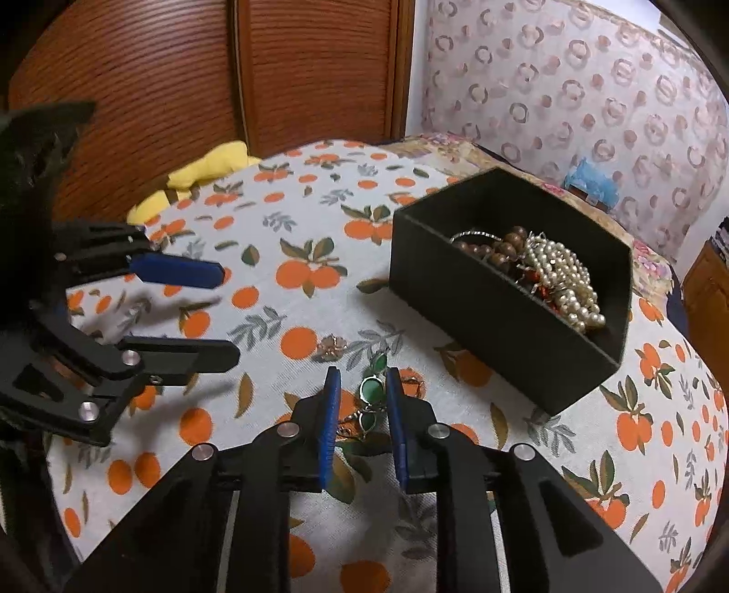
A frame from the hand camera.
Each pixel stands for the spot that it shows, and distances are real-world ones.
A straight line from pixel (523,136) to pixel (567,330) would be 2.043 m long.
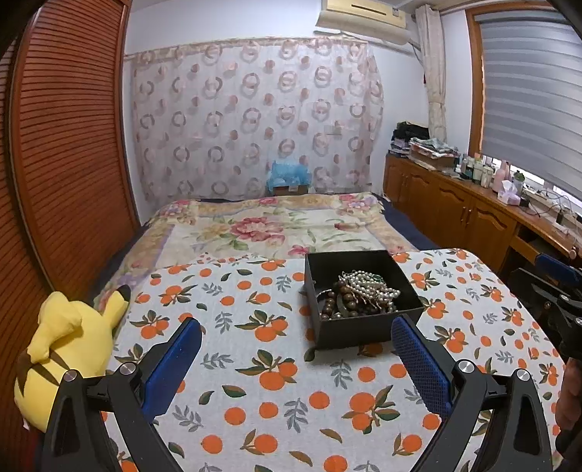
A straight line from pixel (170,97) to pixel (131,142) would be 0.542 m long.
